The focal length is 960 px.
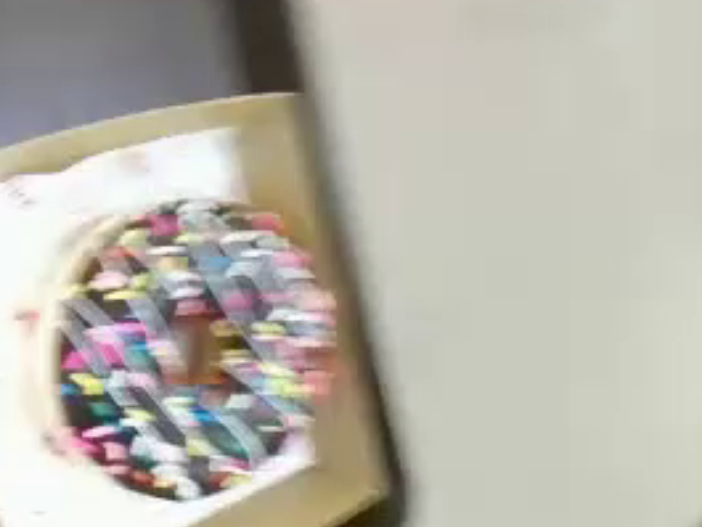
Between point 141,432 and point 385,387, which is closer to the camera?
point 141,432

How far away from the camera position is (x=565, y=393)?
0.439 meters

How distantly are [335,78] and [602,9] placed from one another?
16.4 cm

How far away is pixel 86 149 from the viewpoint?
0.935ft

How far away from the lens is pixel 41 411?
0.276 metres

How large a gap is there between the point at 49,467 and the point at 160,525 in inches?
1.72

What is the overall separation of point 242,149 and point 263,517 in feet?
0.403

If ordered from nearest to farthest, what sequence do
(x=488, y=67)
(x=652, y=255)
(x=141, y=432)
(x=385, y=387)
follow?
1. (x=141, y=432)
2. (x=385, y=387)
3. (x=488, y=67)
4. (x=652, y=255)

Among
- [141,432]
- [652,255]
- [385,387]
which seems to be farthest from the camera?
[652,255]

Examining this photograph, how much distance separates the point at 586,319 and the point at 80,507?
25.9cm

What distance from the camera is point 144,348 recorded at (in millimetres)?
282

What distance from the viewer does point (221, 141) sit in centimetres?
31.3

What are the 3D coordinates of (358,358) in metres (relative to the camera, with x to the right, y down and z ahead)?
(0.003, 0.033, 0.334)

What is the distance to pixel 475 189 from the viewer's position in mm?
408

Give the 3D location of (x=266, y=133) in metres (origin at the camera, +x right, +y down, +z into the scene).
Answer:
(-0.029, -0.043, 0.317)

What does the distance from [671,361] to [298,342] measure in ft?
0.841

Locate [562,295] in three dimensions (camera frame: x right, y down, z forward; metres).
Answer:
(0.098, 0.014, 0.438)

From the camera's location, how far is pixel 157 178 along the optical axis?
30.2cm

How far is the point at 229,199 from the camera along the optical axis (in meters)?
0.310

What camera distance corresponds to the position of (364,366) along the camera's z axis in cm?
33.5

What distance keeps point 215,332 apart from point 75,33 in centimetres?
11.1

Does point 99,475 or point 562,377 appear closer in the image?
point 99,475
